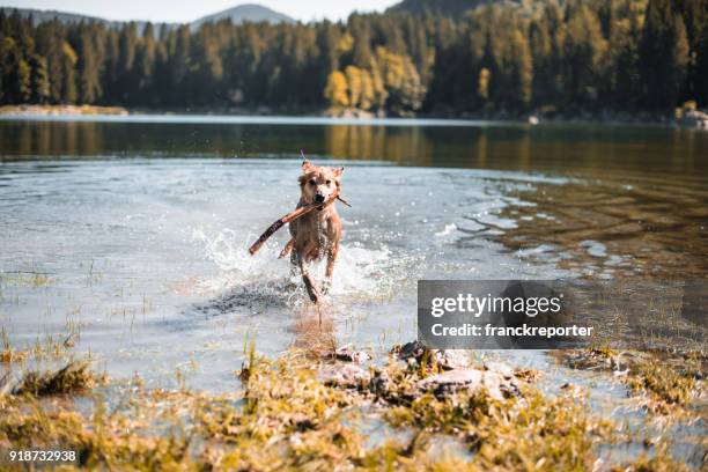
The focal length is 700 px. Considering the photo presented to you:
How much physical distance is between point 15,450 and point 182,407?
1315mm

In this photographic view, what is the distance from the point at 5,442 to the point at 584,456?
4318 mm

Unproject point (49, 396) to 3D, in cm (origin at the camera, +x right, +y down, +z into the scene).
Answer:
(-267, 140, 614)

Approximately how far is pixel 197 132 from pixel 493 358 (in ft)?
225

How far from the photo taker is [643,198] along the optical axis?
72.2 feet

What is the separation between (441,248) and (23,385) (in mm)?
9464

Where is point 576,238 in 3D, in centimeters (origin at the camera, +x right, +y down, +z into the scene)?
(482, 6, 1518)

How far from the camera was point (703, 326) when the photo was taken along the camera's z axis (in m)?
8.91

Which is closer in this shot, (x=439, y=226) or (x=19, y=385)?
(x=19, y=385)

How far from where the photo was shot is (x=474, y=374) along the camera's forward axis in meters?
6.44

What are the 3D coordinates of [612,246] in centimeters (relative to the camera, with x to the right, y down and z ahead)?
(526, 22, 1427)

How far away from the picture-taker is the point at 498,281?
11539mm

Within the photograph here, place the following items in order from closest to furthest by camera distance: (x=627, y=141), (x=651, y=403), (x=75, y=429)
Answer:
(x=75, y=429)
(x=651, y=403)
(x=627, y=141)

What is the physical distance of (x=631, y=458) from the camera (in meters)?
5.30

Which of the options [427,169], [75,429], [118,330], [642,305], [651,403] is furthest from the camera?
[427,169]

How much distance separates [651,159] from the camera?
39156 mm

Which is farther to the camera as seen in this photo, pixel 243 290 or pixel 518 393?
pixel 243 290

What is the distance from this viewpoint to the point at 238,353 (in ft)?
24.8

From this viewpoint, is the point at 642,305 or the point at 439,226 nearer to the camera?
the point at 642,305

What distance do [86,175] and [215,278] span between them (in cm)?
1753

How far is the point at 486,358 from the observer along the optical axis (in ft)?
25.2

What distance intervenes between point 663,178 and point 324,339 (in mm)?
23795

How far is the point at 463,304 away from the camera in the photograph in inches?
396
